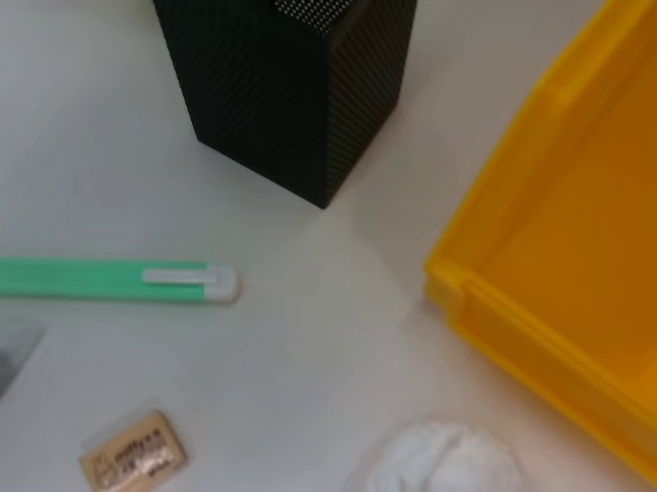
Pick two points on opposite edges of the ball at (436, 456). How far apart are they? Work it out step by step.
Physical span ~ 5.1 cm
Opposite edges: (373, 456), (510, 456)
Span in the image = 510 - 373 = 137 px
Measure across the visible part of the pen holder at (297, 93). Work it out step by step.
Physical span ~ 9.6 cm
Opposite edges: (186, 104), (395, 104)
Span in the image = 395 - 186 = 209 px
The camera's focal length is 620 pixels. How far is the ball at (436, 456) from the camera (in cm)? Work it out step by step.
Distance = focal length * physical span / span in the image = 620 * 5.1 / 137 = 23.1 cm
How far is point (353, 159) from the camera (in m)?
0.28
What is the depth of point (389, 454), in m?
0.23
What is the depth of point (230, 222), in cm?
27.9
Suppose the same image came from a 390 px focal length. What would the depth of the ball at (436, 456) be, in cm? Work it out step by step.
Distance = focal length * physical span / span in the image = 390 * 5.1 / 137 = 14.5 cm
